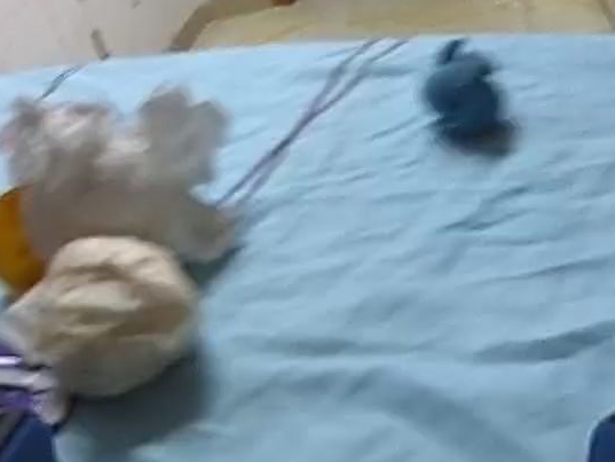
**If you covered the right half of this photo with your hand, would most of the blue crumpled ball still be visible?**
no

**If motion from the cream wad's position to the blue crumpled ball's position continued one more equal step, would it end up to the left or right of the blue crumpled ball?**
right

**To move the cream wad farther from the frame's centre, would a left or right pan of the camera help?**
right

**If the picture were flipped upside down, would the blue crumpled ball be above the cream wad?**
no

**If the picture loses rows of pixels from its bottom, does the blue crumpled ball outlast the cream wad?**
yes

